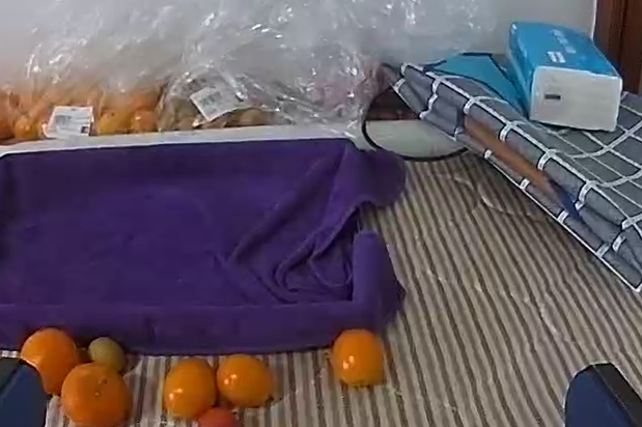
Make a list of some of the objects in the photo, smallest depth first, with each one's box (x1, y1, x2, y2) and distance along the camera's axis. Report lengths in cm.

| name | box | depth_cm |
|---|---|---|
| orange fruit | [161, 359, 218, 420] | 35.3 |
| orange fruit | [217, 354, 275, 407] | 35.7 |
| orange fruit | [20, 328, 80, 396] | 36.3 |
| orange fruit | [330, 329, 386, 387] | 36.8 |
| blue tissue pack | [508, 21, 623, 131] | 53.3 |

